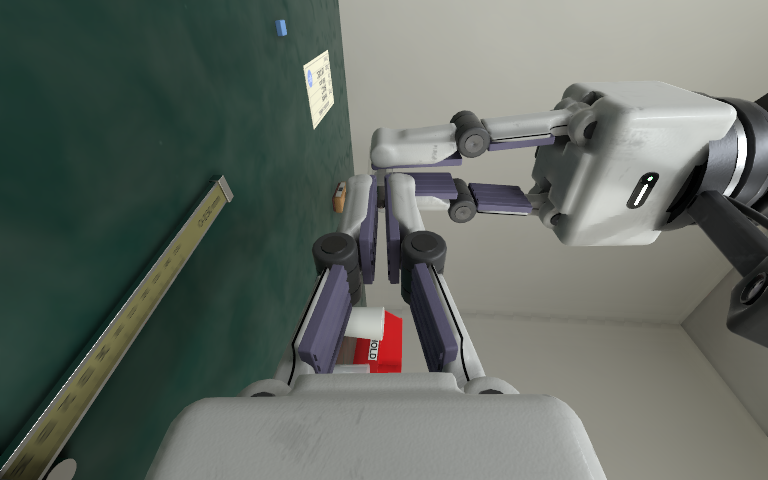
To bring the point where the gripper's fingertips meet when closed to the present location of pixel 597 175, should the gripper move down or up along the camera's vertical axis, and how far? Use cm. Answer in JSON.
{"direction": "up", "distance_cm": 1.8}

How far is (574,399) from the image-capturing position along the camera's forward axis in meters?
1.622

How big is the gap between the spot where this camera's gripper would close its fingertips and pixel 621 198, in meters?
0.113

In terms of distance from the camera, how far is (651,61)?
112.0cm

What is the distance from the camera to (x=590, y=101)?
5.83 inches

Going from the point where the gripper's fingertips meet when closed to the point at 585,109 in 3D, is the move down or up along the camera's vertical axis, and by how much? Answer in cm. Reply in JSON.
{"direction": "up", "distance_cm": 4.7}

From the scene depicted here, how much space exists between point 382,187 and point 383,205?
0.012 m

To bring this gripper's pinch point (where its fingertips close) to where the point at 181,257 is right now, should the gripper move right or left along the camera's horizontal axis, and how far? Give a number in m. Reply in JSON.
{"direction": "left", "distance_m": 0.114}

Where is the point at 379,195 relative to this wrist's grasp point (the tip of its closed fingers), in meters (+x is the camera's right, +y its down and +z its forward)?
(-0.001, -0.009, 0.006)

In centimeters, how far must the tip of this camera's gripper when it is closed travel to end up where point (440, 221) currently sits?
152.9

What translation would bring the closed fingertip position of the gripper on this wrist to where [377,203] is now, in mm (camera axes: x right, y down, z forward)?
(-2, -5, 3)

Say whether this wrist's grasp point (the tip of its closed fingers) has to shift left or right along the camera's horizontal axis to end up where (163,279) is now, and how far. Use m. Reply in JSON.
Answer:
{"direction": "left", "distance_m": 0.115}

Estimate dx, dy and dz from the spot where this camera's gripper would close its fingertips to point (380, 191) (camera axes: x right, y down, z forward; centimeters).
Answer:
(0.0, -1.1, 0.8)

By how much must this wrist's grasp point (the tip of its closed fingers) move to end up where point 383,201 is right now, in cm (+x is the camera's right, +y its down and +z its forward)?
(0.1, -0.6, 0.3)

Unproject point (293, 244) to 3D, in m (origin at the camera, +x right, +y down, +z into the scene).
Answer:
(-0.105, 0.005, 0.363)

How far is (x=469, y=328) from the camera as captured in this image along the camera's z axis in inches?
77.82

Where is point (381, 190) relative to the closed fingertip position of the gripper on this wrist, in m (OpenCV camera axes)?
(0.000, -0.012, 0.009)

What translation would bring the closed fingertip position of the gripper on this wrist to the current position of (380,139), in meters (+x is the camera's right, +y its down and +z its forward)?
(0.000, -0.037, 0.013)
